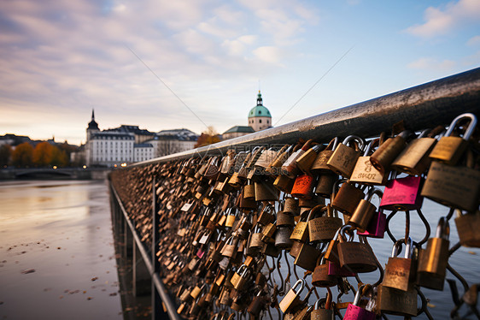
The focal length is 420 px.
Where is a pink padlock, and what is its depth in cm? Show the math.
Location: (403, 194)
Edges: (380, 204), (423, 182)
Size in the image = sqrt((423 - 380)^2 + (204 - 182)^2) = 48 px
Physical size ≈ 5.2 cm
Depth = focal length * physical size / size in the image = 420 * 5.2 / 48 = 45.5 cm
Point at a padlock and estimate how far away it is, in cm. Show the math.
Location: (435, 258)
Edges: (428, 287), (444, 217)
Size in the image = sqrt((444 - 428)^2 + (287 - 217)^2) = 72 px
Physical size ≈ 6.9 cm
Depth = focal length * physical size / size in the image = 420 * 6.9 / 72 = 40.2 cm
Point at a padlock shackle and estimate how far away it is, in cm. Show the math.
Location: (467, 129)
Edges: (445, 134), (476, 119)
Size in the image = sqrt((476 - 445)^2 + (134 - 119)^2) = 34 px
Physical size ≈ 3.3 cm
Depth = focal length * physical size / size in the image = 420 * 3.3 / 34 = 40.8 cm
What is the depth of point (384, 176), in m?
0.465
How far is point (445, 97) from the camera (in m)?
0.420
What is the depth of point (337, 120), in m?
0.549
